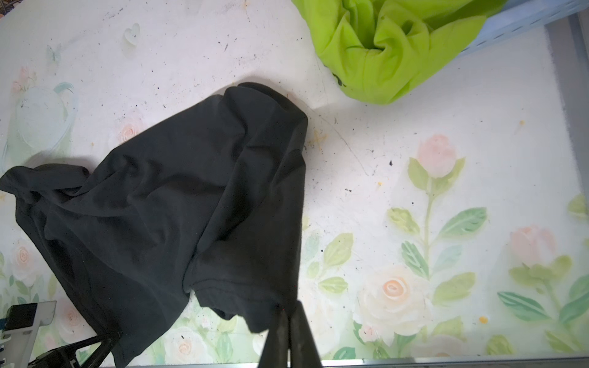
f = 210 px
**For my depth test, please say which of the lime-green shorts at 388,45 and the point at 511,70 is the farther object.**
I think the point at 511,70.

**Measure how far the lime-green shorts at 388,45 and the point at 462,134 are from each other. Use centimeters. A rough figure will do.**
Approximately 14 cm.

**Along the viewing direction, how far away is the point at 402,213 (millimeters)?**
253 mm.

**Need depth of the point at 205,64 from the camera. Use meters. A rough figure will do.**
Roughly 0.31 m.

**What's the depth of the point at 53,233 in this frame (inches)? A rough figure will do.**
15 in or so.

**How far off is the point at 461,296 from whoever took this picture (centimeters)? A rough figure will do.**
The camera is 24 cm from the point at 461,296.

